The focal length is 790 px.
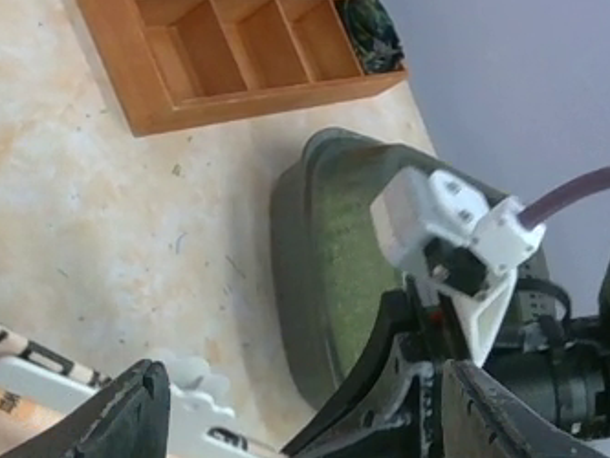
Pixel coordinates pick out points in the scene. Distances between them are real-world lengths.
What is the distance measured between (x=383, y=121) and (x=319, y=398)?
14.45 inches

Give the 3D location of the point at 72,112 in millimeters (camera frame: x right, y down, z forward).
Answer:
(-163, -81, 562)

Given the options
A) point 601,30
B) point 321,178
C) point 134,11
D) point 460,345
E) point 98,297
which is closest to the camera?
point 460,345

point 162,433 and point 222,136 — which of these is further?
point 222,136

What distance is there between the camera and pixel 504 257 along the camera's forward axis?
0.973 feet

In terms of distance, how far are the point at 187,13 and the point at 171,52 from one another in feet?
0.109

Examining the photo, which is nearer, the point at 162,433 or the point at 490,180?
the point at 162,433

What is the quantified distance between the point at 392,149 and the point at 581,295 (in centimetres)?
41.9

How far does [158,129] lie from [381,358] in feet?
1.039

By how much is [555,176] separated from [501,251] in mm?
665

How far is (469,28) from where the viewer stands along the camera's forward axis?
95.3 centimetres

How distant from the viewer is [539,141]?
0.926m

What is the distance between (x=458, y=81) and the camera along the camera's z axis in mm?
973

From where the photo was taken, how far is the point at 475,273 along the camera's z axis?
0.301m

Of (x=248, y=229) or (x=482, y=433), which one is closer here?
(x=482, y=433)

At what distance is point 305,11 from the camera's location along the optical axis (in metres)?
0.770

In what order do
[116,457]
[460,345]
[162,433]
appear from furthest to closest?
[460,345] > [162,433] > [116,457]

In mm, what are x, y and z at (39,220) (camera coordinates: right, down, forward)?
(-171, -5, 511)

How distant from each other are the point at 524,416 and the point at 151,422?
0.200 ft

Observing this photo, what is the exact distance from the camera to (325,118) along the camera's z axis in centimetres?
78.4

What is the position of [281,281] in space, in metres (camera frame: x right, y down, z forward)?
(-0.019, 0.043, 0.642)

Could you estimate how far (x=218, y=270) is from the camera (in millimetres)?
611

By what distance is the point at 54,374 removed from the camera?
1.001ft
